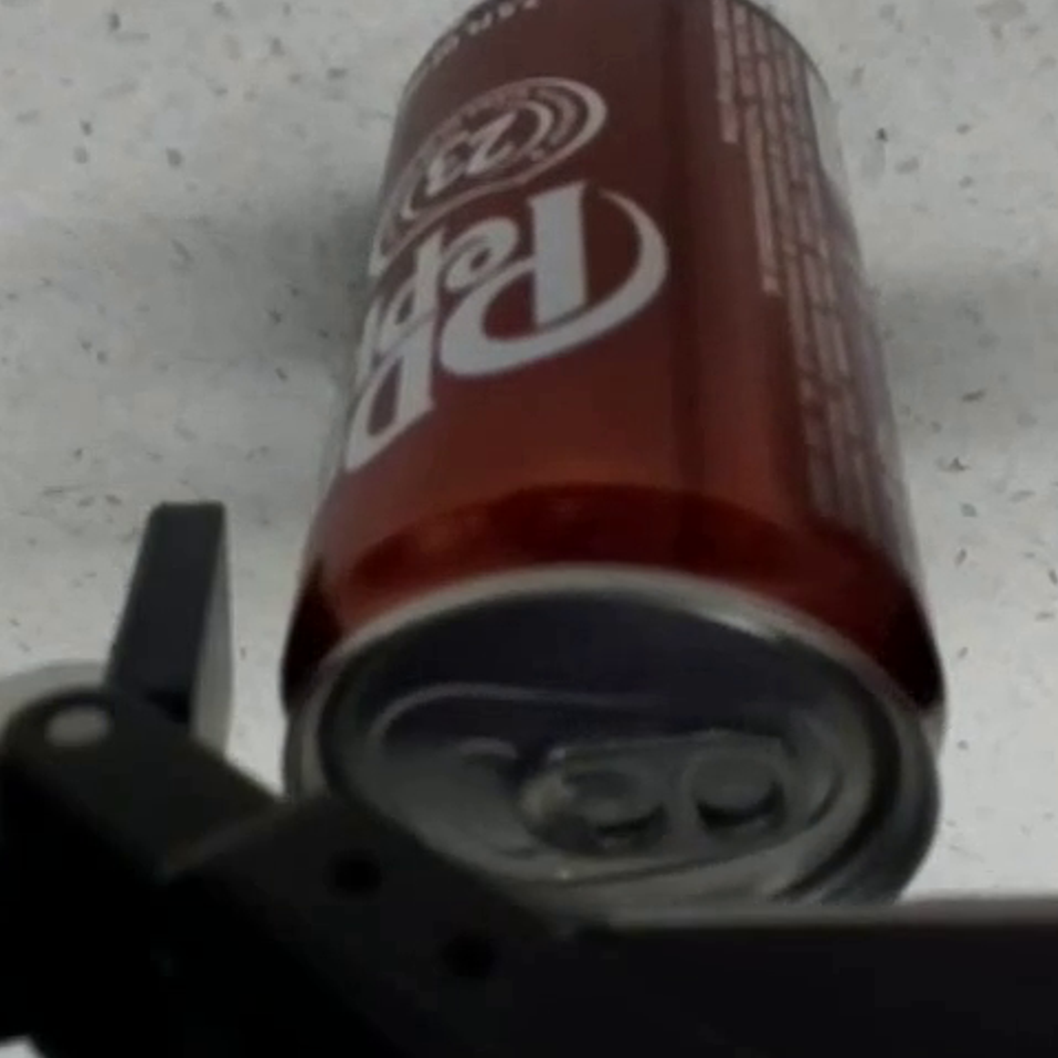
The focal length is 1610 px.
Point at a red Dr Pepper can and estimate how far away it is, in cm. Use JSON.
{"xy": [615, 676], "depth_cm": 12.6}
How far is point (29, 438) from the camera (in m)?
0.262
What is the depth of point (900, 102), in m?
0.204
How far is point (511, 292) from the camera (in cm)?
14.7
